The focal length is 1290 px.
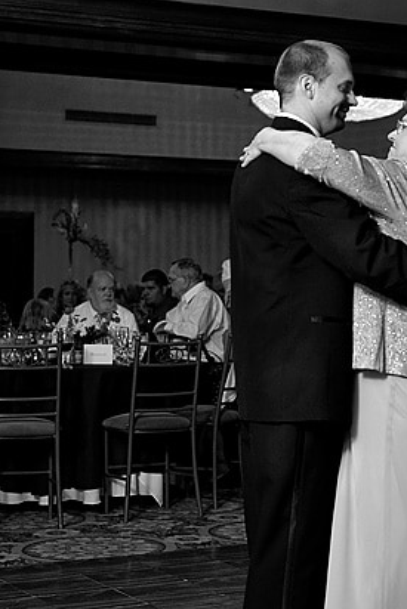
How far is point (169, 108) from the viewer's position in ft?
53.1

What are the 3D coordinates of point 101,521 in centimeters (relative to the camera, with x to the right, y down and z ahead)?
(-57, 122, 733)

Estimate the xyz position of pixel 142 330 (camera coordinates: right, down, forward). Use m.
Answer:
(-0.45, 0.19, 9.62)

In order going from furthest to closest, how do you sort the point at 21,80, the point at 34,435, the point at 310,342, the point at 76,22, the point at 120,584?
the point at 21,80, the point at 76,22, the point at 34,435, the point at 120,584, the point at 310,342

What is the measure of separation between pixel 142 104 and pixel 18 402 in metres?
8.88

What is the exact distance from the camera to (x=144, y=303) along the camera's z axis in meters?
11.8

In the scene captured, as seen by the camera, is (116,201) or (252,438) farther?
(116,201)

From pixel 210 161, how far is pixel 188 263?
23.7ft

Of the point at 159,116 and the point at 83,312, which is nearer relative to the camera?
the point at 83,312

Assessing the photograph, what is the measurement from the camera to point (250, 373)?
3.22 meters

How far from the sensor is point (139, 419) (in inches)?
296

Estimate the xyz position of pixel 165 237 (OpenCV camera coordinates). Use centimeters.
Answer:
(-50, -88, 1683)

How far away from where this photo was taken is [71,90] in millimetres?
15666

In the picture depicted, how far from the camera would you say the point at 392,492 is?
3174mm

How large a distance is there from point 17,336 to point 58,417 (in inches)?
46.8

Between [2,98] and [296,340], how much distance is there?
41.4 feet

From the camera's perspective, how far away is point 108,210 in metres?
16.5

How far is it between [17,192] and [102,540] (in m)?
9.70

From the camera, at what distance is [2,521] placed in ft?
24.0

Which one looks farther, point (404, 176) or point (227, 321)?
point (227, 321)

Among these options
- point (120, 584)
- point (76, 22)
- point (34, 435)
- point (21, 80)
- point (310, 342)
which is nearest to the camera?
point (310, 342)

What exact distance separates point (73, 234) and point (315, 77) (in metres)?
9.85

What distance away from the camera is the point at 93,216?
16415mm
